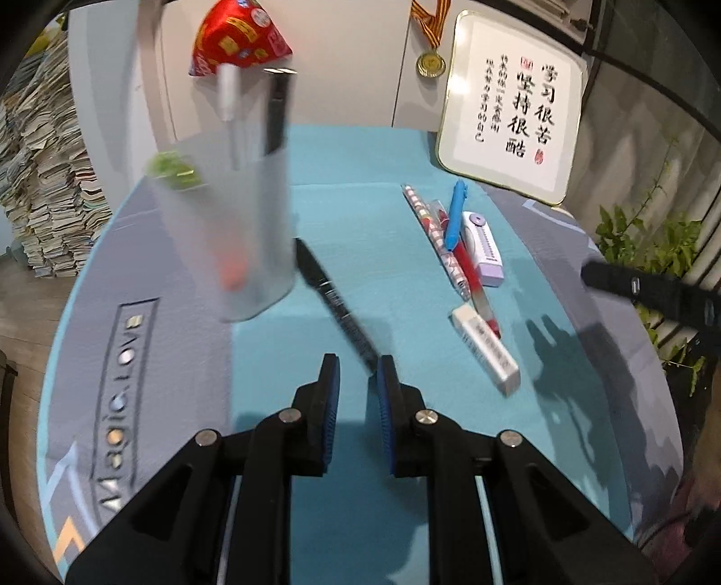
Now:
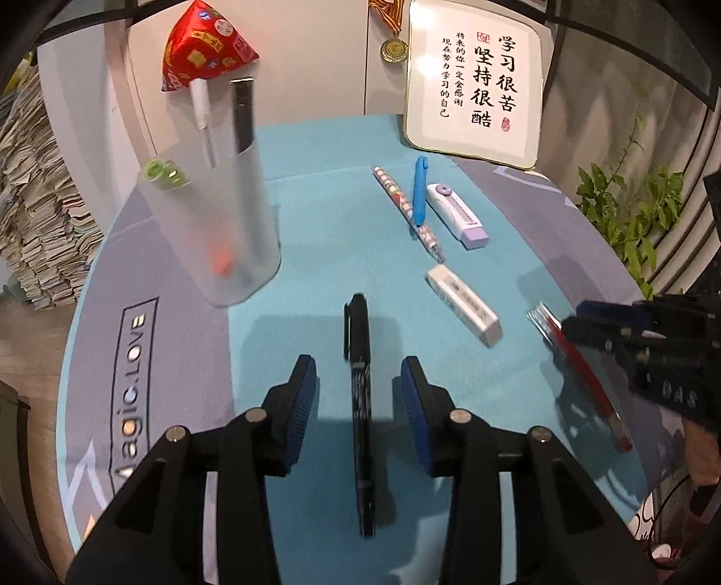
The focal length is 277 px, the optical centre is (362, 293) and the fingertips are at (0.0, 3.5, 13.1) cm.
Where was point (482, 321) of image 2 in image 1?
[503, 370]
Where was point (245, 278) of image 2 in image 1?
[256, 294]
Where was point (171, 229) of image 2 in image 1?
[179, 232]
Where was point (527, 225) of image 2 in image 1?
[552, 266]
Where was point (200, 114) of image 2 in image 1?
[226, 105]
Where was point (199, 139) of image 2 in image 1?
[223, 132]
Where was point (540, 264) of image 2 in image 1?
[561, 310]
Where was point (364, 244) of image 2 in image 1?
[387, 270]
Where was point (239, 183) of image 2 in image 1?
[262, 191]
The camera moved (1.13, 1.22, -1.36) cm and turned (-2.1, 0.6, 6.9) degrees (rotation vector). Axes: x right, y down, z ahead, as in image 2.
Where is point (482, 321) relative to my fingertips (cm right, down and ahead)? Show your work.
Same point in image 1: (503, 370)
Lens distortion: too large to triangulate
Depth by eye ≈ 15.7 cm
Right of the camera ≈ 7.3 cm
Down from the camera ≈ 1.7 cm
From the fingertips = (right, down, depth) - fingertips = (7.3, 1.7, 15.7) - (0.0, 3.5, 13.1) = (7.3, -1.8, 2.6) cm
Is that point where the fingertips would close? no
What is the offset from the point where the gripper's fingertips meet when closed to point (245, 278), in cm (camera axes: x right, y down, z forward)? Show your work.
Same point in image 1: (256, 294)
Lens distortion: too large to triangulate
Depth by eye ≈ 16.2 cm
Right of the camera ≈ -7.3 cm
Down from the camera ≈ -1.0 cm
From the fingertips = (right, down, depth) - fingertips = (-7.3, -1.0, 16.2) - (0.0, 3.5, 13.1) = (-7.3, -4.5, 3.1) cm
Is that point where the fingertips would close? no
